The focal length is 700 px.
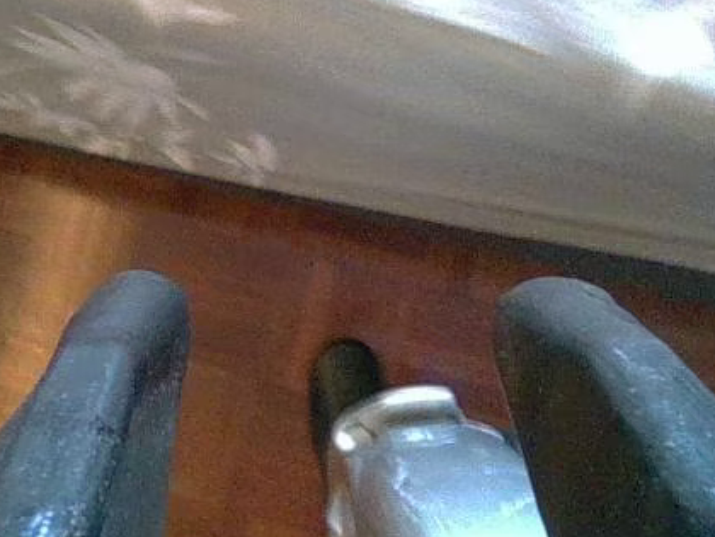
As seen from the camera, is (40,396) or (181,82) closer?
(40,396)

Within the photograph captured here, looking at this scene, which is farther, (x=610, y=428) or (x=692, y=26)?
(x=692, y=26)

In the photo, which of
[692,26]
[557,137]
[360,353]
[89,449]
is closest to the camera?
[89,449]

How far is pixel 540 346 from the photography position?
9.2 cm

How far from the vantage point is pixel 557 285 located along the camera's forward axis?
0.099m

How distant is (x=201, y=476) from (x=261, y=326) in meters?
0.154

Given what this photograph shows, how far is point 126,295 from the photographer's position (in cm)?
8.7

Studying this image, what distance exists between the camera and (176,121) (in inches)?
14.40

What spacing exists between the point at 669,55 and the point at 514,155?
0.079 metres

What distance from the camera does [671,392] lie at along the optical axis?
2.81 inches

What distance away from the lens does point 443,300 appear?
2.162 ft

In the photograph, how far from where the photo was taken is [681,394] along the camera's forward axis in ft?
0.234

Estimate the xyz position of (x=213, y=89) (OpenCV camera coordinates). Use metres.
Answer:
(-0.069, -0.085, 0.322)

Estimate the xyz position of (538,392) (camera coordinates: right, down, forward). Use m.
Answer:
(0.024, 0.017, 0.094)

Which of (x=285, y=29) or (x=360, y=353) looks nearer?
(x=285, y=29)

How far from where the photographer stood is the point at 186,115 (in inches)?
13.95

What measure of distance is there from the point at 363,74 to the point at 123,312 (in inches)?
8.83

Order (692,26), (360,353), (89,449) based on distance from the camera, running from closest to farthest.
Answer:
(89,449)
(692,26)
(360,353)

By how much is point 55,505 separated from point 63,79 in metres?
0.338

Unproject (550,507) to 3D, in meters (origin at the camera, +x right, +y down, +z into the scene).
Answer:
(0.025, 0.031, 0.092)

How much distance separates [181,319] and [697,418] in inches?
2.49

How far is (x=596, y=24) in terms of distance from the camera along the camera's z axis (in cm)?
25.5

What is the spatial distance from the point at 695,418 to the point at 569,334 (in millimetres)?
19
